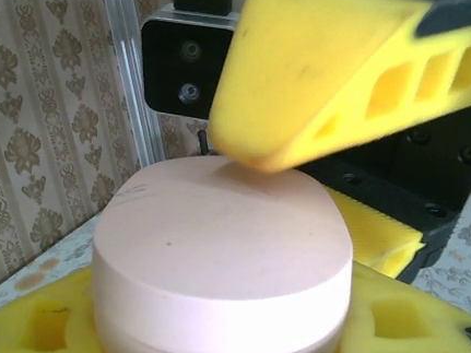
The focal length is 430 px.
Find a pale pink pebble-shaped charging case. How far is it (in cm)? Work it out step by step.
Position in the image: (221, 262)
Edges: (93, 272), (351, 272)
Size in the image = 351 − 93 = 258 px
True size ≈ 3.4 cm
Distance from the camera = focal length × true size ÷ size in the image = 430 × 3.4 ÷ 258 = 5.7 cm
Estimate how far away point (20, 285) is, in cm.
58.1
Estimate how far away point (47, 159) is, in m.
0.697
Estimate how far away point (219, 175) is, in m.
0.078
